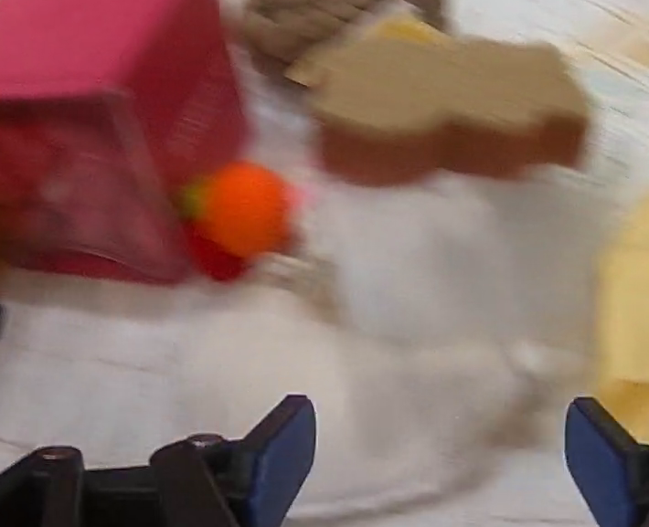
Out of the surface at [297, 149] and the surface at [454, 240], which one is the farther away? The surface at [297, 149].
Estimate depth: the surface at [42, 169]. Around 0.276 metres.
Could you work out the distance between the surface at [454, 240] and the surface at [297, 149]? Somewhere around 0.135 metres.
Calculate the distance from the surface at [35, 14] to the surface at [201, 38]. Somewhere around 0.078 metres.
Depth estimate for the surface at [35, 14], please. Approximately 0.268 metres.
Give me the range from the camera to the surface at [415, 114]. It's roughly 0.254 metres from the lens.
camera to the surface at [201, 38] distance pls It's roughly 0.295 metres from the lens.
